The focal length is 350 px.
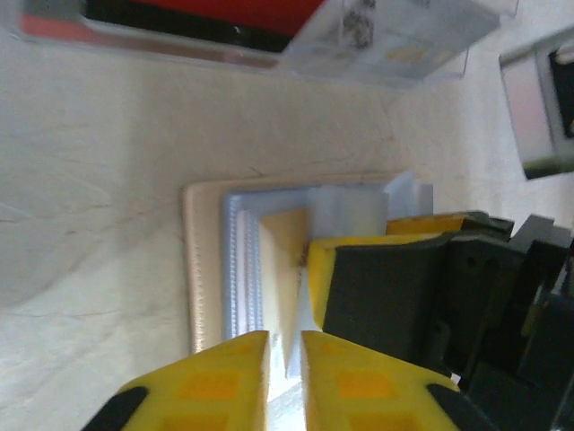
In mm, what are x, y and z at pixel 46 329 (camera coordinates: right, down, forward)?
(-76, 36, 112)

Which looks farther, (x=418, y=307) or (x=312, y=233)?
(x=312, y=233)

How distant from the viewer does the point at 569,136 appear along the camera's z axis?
9.6 centimetres

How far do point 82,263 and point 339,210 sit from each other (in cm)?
10.9

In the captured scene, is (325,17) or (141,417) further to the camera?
(325,17)

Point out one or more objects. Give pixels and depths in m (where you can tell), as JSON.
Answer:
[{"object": "clear card", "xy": [395, 40]}, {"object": "red card", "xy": [206, 13], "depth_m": 0.108}]

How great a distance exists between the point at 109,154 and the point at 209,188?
38 mm

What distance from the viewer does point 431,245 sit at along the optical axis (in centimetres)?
10.8

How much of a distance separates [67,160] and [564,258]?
15.1 centimetres

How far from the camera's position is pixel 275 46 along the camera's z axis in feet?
0.437

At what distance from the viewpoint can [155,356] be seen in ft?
0.449

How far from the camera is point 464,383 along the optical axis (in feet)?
0.331

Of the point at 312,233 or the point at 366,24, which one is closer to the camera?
the point at 366,24

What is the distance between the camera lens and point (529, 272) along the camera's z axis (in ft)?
0.330

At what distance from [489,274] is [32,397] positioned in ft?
0.483

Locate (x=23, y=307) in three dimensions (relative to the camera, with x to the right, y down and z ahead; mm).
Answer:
(-79, 28, 107)

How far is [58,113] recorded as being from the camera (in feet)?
0.343

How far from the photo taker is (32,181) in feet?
0.338
